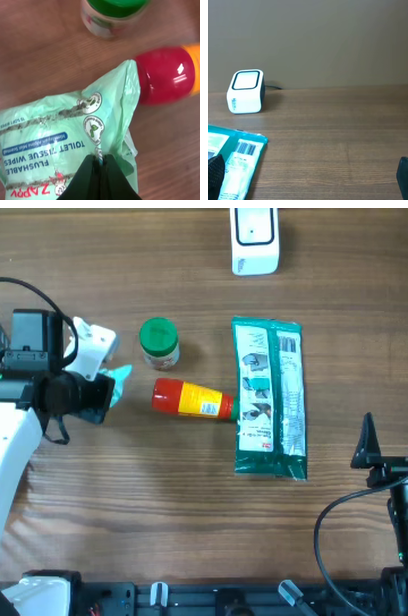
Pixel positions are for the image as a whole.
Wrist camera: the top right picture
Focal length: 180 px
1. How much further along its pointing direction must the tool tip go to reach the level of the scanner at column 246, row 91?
37.2 cm
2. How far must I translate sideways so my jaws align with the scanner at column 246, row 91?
left by 17.5 cm
